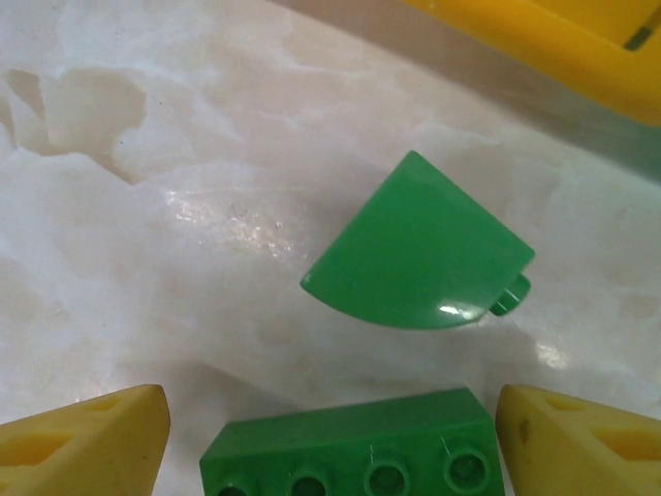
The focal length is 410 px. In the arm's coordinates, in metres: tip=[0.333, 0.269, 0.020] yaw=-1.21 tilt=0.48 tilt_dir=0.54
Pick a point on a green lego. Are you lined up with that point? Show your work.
Green lego: at (426, 444)
Going straight down, the gripper lands at: (336, 391)
Error right in the image ≈ 0.021 m
Error up in the image ≈ -0.005 m
Image right, in the arm's axes = (cos(yaw), sin(yaw)) = (cos(-1.21), sin(-1.21)) = (0.353, -0.936)
Image up, in the arm's axes = (-sin(yaw), cos(yaw)) = (0.936, 0.353)
Move = error right × image right + error up × image up = 0.021 × (0.353, -0.936) + (-0.005) × (0.936, 0.353) = (0.003, -0.021) m
New position = tip + move = (0.333, 0.269) + (0.003, -0.021) = (0.336, 0.248) m
Distance to move = √(0.003² + (-0.021)²) = 0.021 m
Lined up (within 0.02 m)? 0.021 ≥ 0.02, so no
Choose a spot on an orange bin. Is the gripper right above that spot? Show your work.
Orange bin: at (597, 45)
Going straight down, the gripper lands at: (336, 391)
Error right in the image ≈ 0.048 m
Error up in the image ≈ 0.070 m
Image right, in the arm's axes = (cos(yaw), sin(yaw)) = (cos(-1.21), sin(-1.21)) = (0.353, -0.936)
Image up, in the arm's axes = (-sin(yaw), cos(yaw)) = (0.936, 0.353)
Move = error right × image right + error up × image up = 0.048 × (0.353, -0.936) + 0.070 × (0.936, 0.353) = (0.082, -0.020) m
New position = tip + move = (0.333, 0.269) + (0.082, -0.020) = (0.415, 0.249) m
Distance to move = √(0.082² + (-0.020)²) = 0.084 m
Lined up (within 0.02 m)? 0.084 ≥ 0.02, so no
